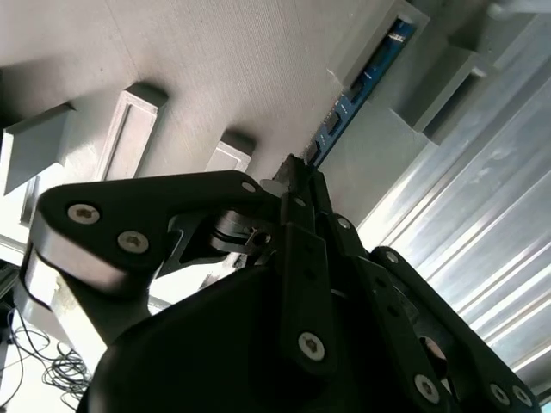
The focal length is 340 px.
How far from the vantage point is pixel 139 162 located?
170mm

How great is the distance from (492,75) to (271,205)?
9.8 centimetres

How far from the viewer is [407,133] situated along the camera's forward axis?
0.545 feet

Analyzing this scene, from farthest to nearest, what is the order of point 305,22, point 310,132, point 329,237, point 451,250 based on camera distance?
point 451,250 > point 310,132 > point 305,22 > point 329,237

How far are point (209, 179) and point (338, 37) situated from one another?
0.086 m

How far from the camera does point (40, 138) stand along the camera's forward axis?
0.152 metres

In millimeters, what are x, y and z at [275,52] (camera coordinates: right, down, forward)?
(1, -66, 149)

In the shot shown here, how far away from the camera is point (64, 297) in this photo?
7.2cm

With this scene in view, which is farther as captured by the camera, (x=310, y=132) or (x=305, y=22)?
(x=310, y=132)

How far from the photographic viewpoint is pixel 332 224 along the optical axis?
127 mm

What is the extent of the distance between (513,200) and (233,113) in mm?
160

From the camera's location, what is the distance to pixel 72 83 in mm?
159

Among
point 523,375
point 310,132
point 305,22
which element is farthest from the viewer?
point 523,375

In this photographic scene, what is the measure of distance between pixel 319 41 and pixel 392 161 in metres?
0.069

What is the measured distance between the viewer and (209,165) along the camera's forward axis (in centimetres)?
16.9

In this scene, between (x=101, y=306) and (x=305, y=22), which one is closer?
(x=101, y=306)

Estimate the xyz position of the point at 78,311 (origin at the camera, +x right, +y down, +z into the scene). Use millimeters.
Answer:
(-40, 22, 69)

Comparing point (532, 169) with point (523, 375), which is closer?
point (532, 169)

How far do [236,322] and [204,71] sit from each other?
4.73 inches

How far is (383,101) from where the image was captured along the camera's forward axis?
15.8 centimetres

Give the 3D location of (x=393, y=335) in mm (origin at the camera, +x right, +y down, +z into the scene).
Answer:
(27, 30, 78)

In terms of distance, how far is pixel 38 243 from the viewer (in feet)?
0.236

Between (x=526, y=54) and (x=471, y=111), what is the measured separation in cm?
3.0
